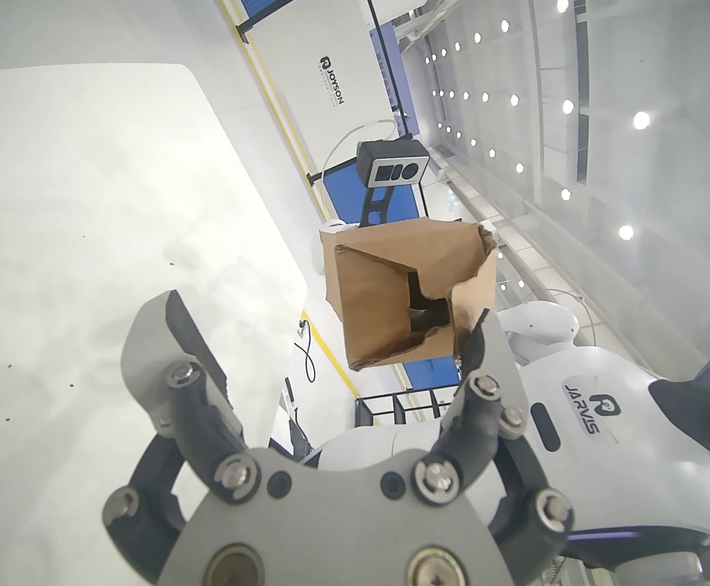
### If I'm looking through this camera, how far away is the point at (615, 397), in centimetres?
32.1 cm

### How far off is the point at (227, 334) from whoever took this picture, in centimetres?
44.9 cm

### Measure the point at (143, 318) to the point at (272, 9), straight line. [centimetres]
326.6 cm

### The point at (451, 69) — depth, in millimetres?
5691 mm

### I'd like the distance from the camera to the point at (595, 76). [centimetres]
305.7 cm

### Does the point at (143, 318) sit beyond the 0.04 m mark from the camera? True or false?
True

